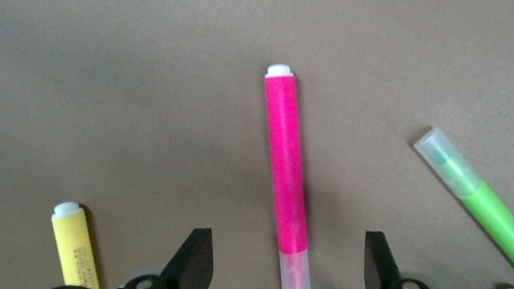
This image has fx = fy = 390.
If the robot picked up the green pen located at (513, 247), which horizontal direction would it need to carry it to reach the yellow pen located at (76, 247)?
left

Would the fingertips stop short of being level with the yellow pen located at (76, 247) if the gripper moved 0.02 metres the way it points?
yes

